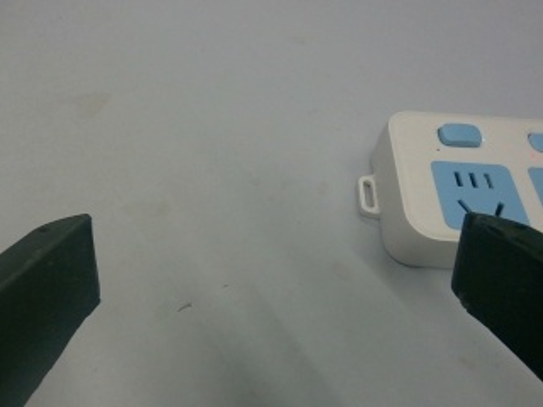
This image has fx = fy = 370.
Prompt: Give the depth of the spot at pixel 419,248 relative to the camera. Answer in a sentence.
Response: The camera sees the spot at pixel 419,248 at a depth of 6.1 inches.

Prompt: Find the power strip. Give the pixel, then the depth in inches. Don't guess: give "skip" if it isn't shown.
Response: 494,192, 6.4 inches

